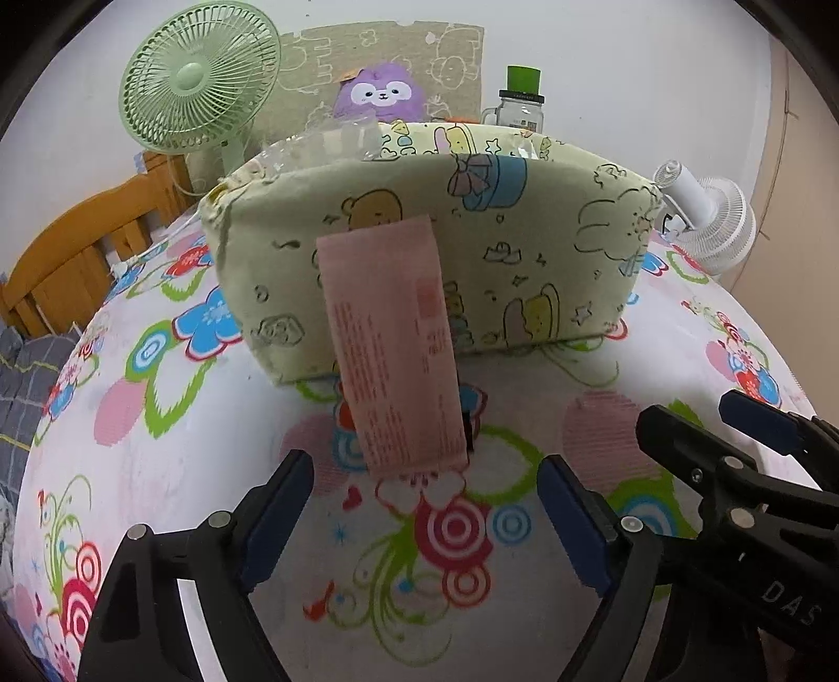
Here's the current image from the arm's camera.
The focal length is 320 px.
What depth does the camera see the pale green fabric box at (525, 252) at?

11.6 centimeters

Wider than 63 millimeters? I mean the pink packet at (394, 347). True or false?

false

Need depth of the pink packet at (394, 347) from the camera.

10.3 centimeters

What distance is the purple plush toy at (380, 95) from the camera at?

34.2 centimeters

